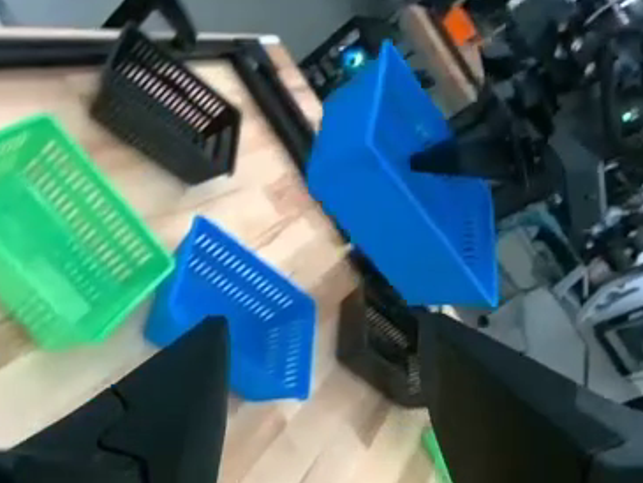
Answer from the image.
How far is the surface at [168, 55] to the surface at [369, 168]? Taking depth into account, the surface at [168, 55] and the surface at [369, 168] are 0.350 m apart.
At what distance from the camera does the surface at [427, 66] appear? Along the camera's viewing axis, the surface at [427, 66] is 2.086 m out.
The surface at [467, 133] or the surface at [369, 168], farther from camera? Of the surface at [467, 133] and the surface at [369, 168], the more remote from the camera is the surface at [467, 133].
For this image, determine the depth of the surface at [168, 55]. The camera's distance to the surface at [168, 55] comes out to 0.589 m.
